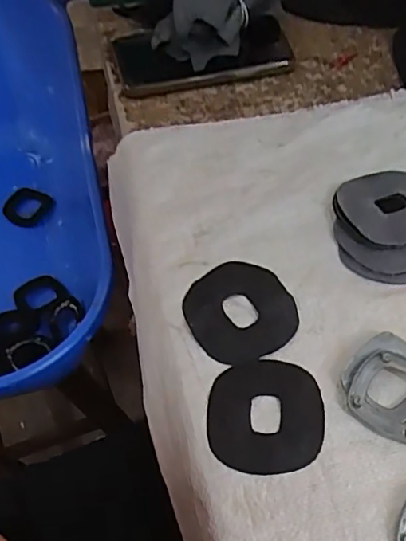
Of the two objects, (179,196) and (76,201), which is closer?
(179,196)

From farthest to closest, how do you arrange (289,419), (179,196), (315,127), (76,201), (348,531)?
(76,201) → (315,127) → (179,196) → (289,419) → (348,531)

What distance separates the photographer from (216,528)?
291 mm

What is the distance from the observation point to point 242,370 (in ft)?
1.171

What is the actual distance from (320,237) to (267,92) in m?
0.184

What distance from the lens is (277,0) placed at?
608 mm

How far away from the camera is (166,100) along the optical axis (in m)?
0.544

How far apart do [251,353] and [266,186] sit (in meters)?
0.163

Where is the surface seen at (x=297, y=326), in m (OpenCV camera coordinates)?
(0.071, 0.043, 0.375)

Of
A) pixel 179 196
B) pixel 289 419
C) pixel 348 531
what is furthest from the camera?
pixel 179 196

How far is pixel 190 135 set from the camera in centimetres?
51.2

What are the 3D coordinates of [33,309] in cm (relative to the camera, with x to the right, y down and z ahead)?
(-21.5, 6.1, 71.6)

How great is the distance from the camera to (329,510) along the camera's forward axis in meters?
0.289

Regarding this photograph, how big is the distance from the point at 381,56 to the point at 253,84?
0.460 feet

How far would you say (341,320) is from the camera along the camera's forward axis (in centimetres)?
37.7

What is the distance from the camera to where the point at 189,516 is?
0.334 metres

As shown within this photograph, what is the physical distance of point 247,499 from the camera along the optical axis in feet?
0.978

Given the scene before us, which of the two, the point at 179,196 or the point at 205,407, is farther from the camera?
the point at 179,196

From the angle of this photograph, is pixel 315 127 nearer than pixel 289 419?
No

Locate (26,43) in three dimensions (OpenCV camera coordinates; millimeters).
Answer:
(-221, -275, 828)

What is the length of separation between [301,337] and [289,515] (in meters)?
0.131

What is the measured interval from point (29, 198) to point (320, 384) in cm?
60.5

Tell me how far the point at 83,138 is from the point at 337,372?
42.8cm
